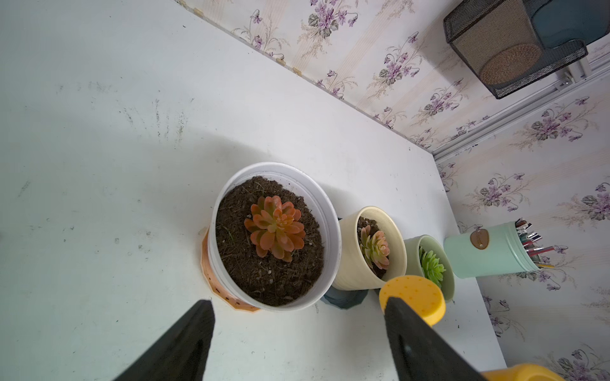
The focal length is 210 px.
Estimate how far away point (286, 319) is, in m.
0.285
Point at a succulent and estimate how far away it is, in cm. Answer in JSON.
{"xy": [278, 234], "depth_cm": 20.4}
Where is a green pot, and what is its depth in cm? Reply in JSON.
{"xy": [424, 241], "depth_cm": 38.0}
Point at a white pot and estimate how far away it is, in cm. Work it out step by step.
Location: (356, 277)
Opposite edges: (368, 289), (376, 207)
Apparent size = √((376 - 368)² + (289 - 207)²) = 82 px
True size ≈ 10.9 cm
Distance from the camera = focal length × true size / apparent size = 210 × 10.9 / 82 = 27.9 cm
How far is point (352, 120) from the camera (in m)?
0.582
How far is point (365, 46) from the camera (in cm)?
52.4
